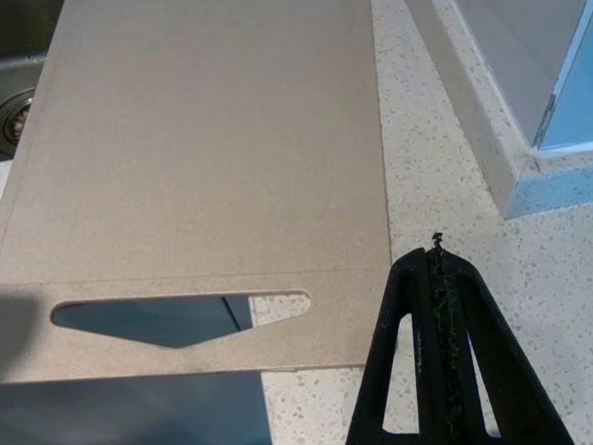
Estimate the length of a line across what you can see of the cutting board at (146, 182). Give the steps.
Physical size ≈ 25.5 cm
Edges: (8, 182), (384, 182)
Size in pixels = 384 - 8 = 376 px
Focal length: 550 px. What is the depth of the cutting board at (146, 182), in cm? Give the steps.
Depth = focal length × physical size / size in pixels = 550 × 25.5 / 376 = 37.3 cm
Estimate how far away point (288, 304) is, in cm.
33.2
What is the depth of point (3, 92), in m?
0.689
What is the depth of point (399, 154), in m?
0.385
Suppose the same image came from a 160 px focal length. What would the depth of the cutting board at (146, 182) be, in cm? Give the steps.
Depth = focal length × physical size / size in pixels = 160 × 25.5 / 376 = 10.9 cm
